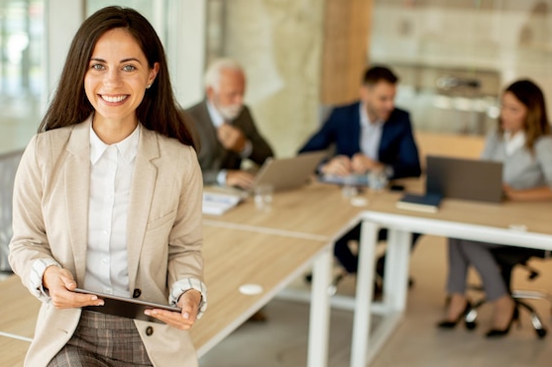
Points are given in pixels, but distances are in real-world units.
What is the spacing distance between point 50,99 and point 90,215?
452 mm

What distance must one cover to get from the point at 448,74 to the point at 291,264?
5.22m

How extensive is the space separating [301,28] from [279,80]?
19.0 inches

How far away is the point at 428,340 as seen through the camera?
460 centimetres

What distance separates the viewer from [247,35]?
702cm

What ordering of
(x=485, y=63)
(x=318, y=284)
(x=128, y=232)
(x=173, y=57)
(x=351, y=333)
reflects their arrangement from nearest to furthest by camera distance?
(x=128, y=232) → (x=318, y=284) → (x=351, y=333) → (x=173, y=57) → (x=485, y=63)

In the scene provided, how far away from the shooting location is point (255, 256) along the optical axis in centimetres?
330

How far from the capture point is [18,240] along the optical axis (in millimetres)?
2067

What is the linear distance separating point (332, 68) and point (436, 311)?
11.0 ft

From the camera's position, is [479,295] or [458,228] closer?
[458,228]

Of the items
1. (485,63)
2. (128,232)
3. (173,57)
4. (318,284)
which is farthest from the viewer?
(485,63)

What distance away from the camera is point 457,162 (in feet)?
14.1

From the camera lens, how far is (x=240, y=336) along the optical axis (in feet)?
14.6

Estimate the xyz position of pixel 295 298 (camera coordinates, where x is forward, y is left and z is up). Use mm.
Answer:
(5049, -113, -657)

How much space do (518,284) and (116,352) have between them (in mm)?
4022

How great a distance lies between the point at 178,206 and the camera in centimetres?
219

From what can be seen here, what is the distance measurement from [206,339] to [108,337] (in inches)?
16.3

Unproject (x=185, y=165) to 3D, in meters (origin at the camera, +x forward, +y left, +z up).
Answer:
(2.16, 0.22, 0.04)

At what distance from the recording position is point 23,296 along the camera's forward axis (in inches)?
106

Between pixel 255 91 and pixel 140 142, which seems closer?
pixel 140 142

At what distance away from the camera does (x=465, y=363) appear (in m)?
4.32

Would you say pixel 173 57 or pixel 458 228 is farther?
pixel 173 57

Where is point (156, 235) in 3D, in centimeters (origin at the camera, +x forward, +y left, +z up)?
(211, 29, -13)
